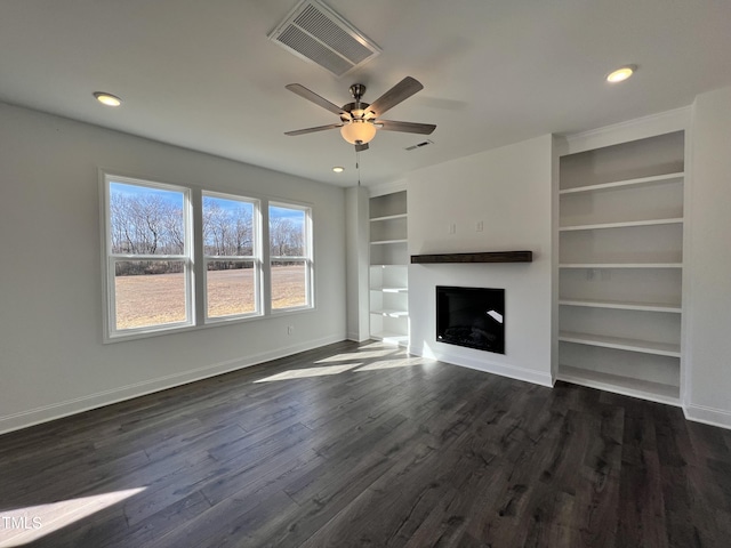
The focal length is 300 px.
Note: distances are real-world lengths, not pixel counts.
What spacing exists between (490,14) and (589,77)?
1.10 metres

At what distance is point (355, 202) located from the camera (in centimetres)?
518

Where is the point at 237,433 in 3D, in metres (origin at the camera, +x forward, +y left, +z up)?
(2.46, 1.05, -1.30)

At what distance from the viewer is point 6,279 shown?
8.11 feet

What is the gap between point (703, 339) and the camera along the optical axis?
2523 millimetres

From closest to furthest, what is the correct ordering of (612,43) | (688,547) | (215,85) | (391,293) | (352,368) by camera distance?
1. (688,547)
2. (612,43)
3. (215,85)
4. (352,368)
5. (391,293)

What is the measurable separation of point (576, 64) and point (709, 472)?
2797 millimetres

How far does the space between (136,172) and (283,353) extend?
284cm

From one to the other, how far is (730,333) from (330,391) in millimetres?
3479

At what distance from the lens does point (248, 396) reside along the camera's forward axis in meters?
3.12

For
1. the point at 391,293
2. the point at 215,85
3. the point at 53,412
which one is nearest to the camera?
the point at 215,85

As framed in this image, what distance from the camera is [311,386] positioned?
335 centimetres

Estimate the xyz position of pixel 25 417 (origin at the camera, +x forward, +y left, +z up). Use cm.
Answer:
(256, 289, -122)

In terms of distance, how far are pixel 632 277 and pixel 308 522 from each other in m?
3.74

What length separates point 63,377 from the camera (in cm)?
273

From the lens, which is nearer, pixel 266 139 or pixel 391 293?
pixel 266 139

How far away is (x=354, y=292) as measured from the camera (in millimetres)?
5273

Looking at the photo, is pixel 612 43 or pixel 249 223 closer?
pixel 612 43

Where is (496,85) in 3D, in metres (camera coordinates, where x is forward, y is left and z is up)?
(2.25, -0.98, 1.41)

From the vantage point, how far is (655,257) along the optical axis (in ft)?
10.0

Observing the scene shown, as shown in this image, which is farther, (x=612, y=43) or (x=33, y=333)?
(x=33, y=333)

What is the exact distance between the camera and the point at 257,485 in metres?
1.88

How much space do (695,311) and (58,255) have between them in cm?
557
